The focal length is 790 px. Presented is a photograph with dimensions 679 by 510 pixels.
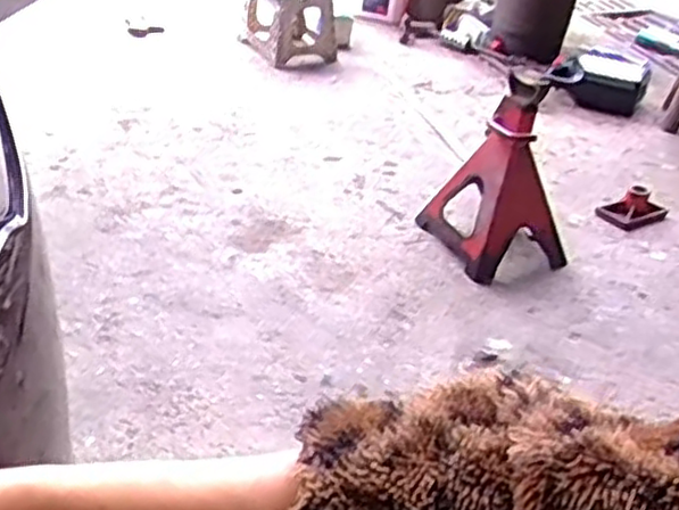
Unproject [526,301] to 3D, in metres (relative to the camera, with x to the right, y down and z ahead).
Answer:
(0.358, 0.089, 1.546)

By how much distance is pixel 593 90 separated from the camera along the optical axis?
208.9 centimetres

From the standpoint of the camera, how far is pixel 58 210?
1.697 m

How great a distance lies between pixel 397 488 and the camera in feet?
0.862

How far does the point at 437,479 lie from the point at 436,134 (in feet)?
5.986

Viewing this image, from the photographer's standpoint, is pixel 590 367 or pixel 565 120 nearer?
pixel 590 367

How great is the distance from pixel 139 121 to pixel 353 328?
96.0 centimetres

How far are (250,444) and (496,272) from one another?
0.680m

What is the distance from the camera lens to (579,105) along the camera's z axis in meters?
2.131

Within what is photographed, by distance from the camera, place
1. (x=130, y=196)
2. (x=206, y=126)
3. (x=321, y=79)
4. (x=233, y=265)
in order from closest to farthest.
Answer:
(x=233, y=265) → (x=130, y=196) → (x=206, y=126) → (x=321, y=79)

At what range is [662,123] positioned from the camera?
220.1 centimetres

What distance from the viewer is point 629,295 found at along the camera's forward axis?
62.68 inches

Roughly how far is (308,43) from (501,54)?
58.9 centimetres

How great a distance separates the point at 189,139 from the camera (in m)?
2.009

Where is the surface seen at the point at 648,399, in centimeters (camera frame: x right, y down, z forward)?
(51.3, 23.9, 134.6)

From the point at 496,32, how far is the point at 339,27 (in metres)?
0.467

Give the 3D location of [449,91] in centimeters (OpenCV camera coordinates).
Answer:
(31.4, -46.5, 228.3)

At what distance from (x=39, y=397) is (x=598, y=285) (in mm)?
1287

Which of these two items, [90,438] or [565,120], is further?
[565,120]

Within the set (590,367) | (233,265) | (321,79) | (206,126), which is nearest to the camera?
(590,367)

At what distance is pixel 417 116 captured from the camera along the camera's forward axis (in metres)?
2.122

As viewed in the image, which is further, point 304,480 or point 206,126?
point 206,126

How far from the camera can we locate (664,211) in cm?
183.8
